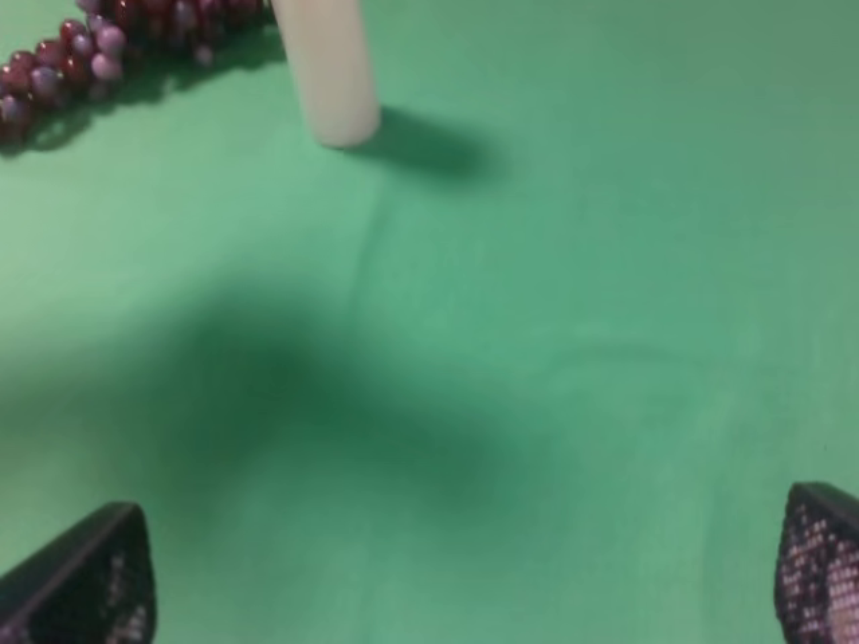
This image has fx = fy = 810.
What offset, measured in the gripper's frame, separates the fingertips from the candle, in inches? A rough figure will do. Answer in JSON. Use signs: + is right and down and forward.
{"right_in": -2, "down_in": -2, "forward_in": 15}
